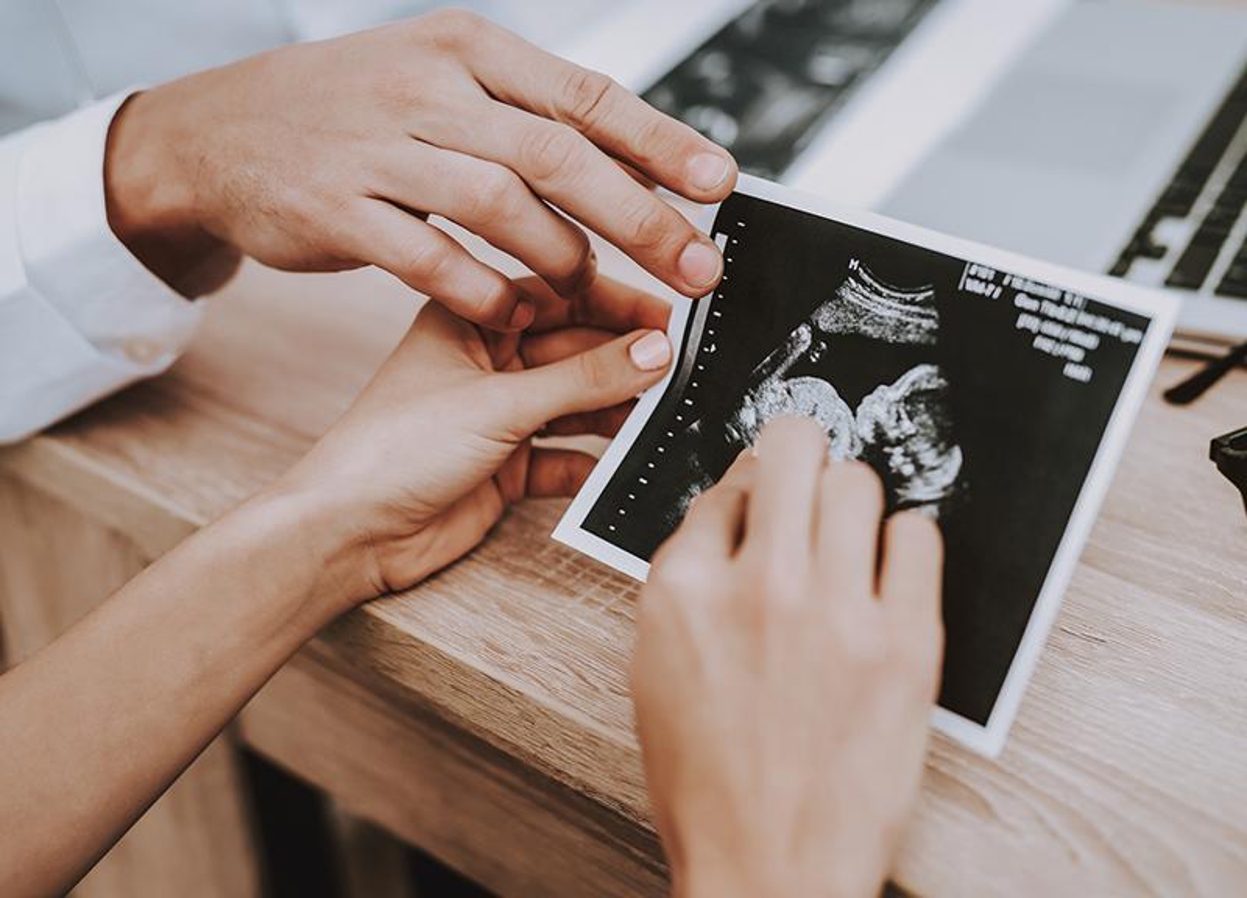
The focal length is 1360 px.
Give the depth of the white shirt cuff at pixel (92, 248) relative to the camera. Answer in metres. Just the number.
0.379
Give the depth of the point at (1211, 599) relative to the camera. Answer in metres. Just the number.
0.312
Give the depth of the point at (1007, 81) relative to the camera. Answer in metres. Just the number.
0.490
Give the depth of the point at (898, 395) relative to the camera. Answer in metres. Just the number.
0.304
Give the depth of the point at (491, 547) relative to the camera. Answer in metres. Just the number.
0.342
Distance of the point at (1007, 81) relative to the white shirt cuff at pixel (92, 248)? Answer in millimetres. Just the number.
316
